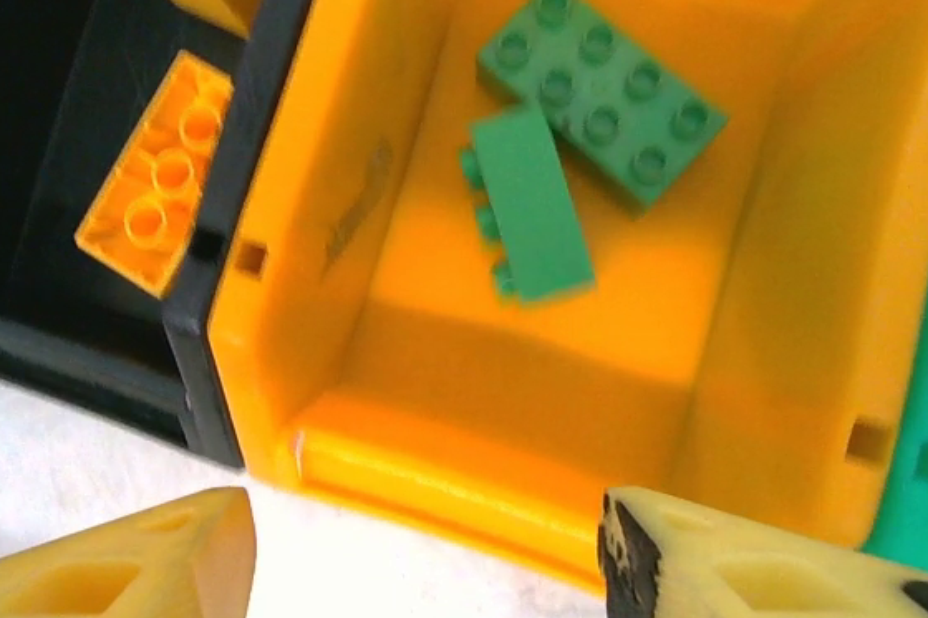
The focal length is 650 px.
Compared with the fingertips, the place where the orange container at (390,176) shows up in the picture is higher.
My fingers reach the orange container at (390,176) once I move 0.01 m to the left, 0.02 m up and 0.11 m forward.
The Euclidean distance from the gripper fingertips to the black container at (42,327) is 0.14 m.
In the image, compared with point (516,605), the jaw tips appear higher.
